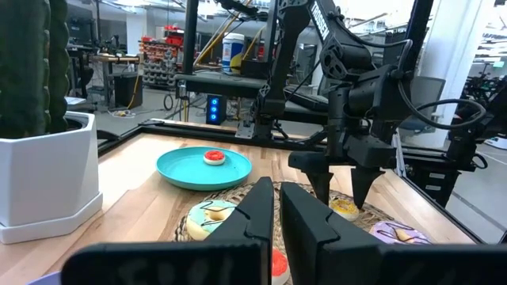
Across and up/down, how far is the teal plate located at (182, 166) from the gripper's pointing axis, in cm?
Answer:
Left: 14.4 cm / down: 14.1 cm
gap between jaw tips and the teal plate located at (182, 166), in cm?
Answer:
About 38.5 cm
